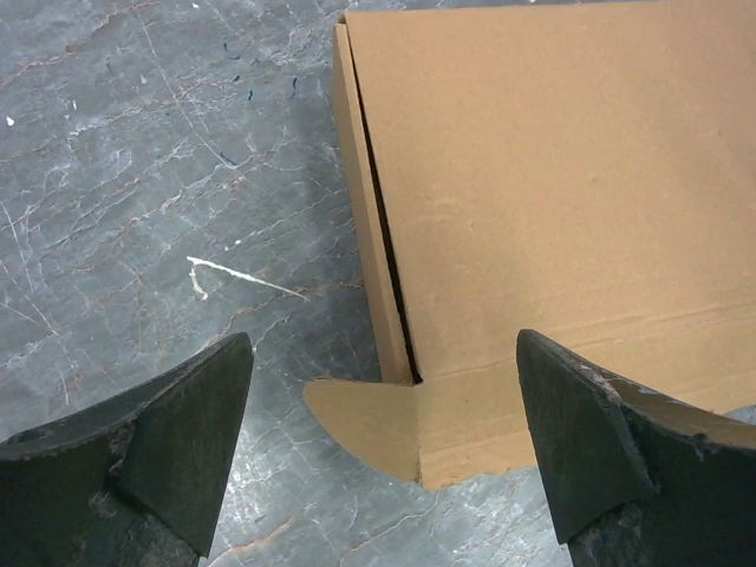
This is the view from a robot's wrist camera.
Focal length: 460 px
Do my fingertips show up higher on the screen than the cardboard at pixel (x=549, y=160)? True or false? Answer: False.
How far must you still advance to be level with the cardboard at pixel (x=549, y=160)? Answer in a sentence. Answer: The cardboard at pixel (x=549, y=160) lies ahead of the gripper tips, along the gripper axis, by 10.5 centimetres.
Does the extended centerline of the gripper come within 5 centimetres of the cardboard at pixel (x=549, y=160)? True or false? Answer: false
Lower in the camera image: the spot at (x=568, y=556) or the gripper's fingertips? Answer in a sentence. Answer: In the camera image, the spot at (x=568, y=556) appears lower than the gripper's fingertips.
